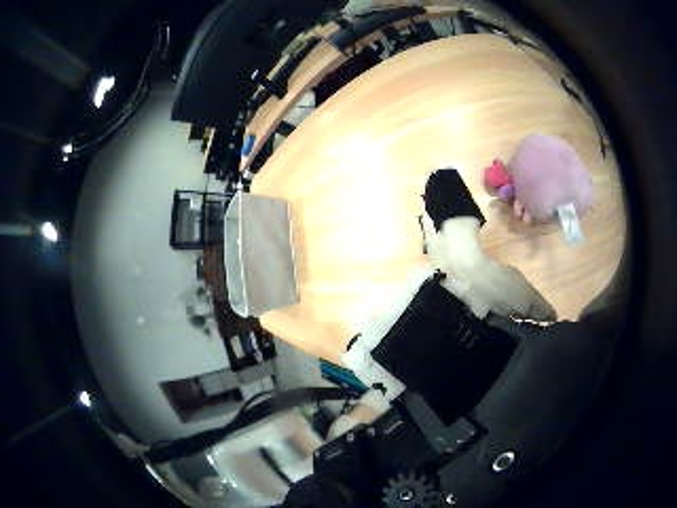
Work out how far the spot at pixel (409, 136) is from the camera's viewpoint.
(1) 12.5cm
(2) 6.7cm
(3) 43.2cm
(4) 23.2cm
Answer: (4) 23.2cm
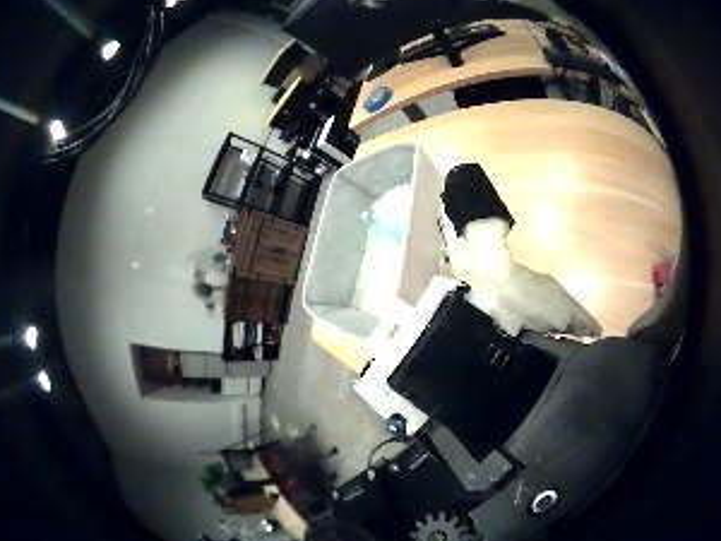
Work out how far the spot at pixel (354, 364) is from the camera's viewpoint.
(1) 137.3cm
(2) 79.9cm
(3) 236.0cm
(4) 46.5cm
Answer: (4) 46.5cm
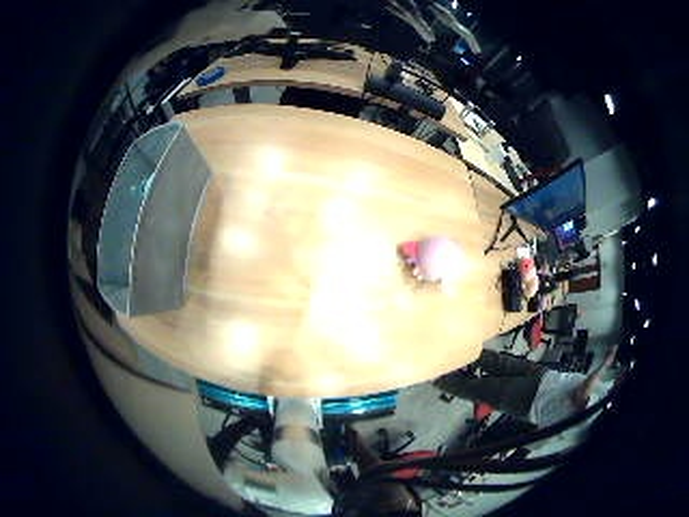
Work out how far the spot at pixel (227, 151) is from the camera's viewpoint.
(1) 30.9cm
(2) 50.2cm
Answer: (1) 30.9cm
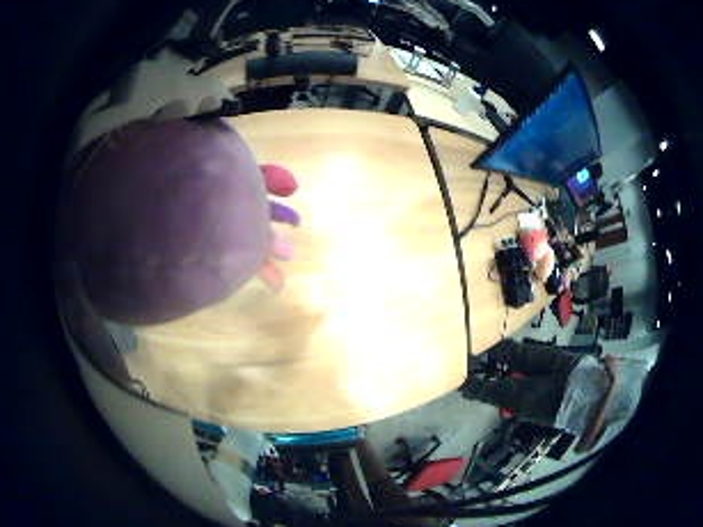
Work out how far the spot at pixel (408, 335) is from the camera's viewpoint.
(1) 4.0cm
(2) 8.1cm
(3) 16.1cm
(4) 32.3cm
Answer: (4) 32.3cm
